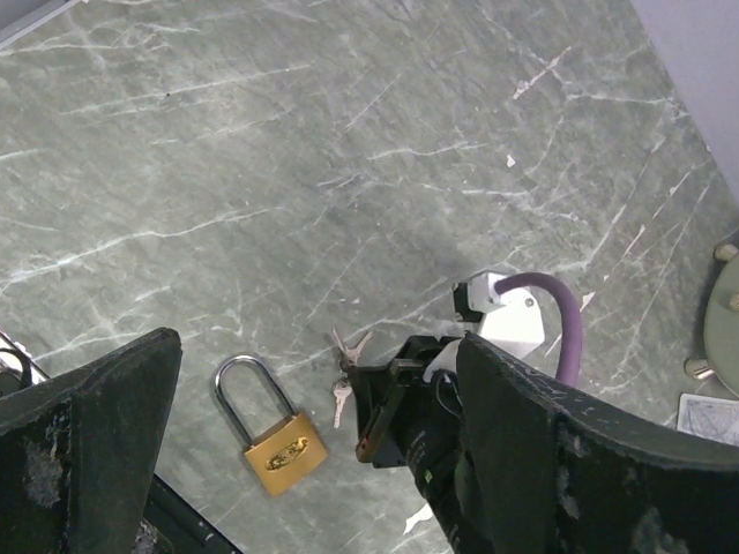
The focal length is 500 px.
end effector lateral offset to the steel shackle (cm): 7.1 left
the small padlock ahead of fingertips along the gripper's pointing direction (cm): 6.3
the small silver key @ (x=340, y=387) offset left or right of the jaws (cm): 0.7 right
the small padlock lateral side vs the fingertips: left
